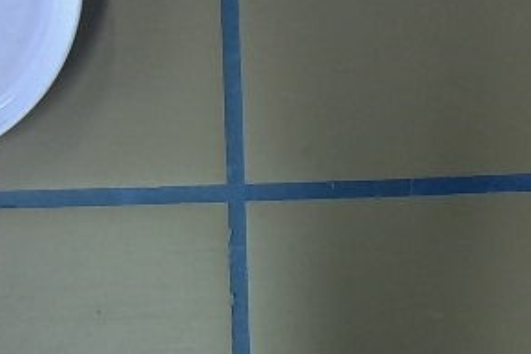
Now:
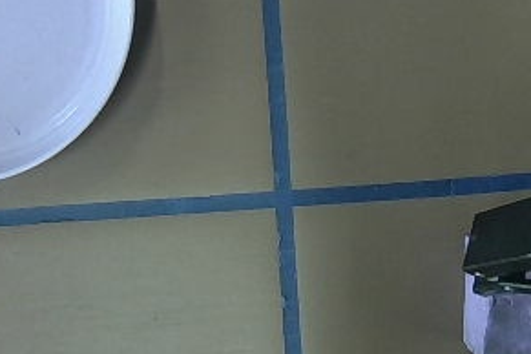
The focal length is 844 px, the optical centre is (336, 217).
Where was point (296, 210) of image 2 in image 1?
[249, 205]
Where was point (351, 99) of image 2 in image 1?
[309, 92]
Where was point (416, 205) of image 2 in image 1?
[373, 204]
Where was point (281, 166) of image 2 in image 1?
[235, 159]
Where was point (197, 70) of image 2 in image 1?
[150, 55]
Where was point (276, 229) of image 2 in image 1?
[227, 224]
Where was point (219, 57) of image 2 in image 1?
[173, 43]
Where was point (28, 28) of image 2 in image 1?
out of view
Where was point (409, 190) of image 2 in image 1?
[366, 189]
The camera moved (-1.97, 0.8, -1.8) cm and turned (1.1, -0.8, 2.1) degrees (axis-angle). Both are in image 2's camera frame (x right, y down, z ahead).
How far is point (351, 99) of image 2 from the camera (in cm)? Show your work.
In image 1: (309, 92)
Lens distortion: small
Corrected for the turn = (309, 92) rotated by (-1.1, 0.8, -2.1) degrees = (317, 109)
Shift in x = 317 − 351 = -34 px
Pixels from centre = 317 − 336 = -19 px
Depth = (focal length × move right − pixels from centre × move ahead) ÷ shift = (844 × (-1.97) − (-19) × (-1.8)) ÷ (-34) = (-1662.68 − 34.2) ÷ (-34) = -1696.88 ÷ (-34) = 49.9 cm
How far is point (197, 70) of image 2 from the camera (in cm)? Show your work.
In image 1: (150, 55)
Lens distortion: small
Corrected for the turn = (150, 55) rotated by (-1.1, 0.8, -2.1) degrees = (157, 79)
Shift in x = 157 − 197 = -40 px
Pixels from centre = 157 − 336 = -179 px
Depth = (focal length × move right − pixels from centre × move ahead) ÷ shift = (844 × (-1.97) − (-179) × (-1.8)) ÷ (-40) = (-1662.68 − 322.2) ÷ (-40) = -1984.88 ÷ (-40) = 49.6 cm
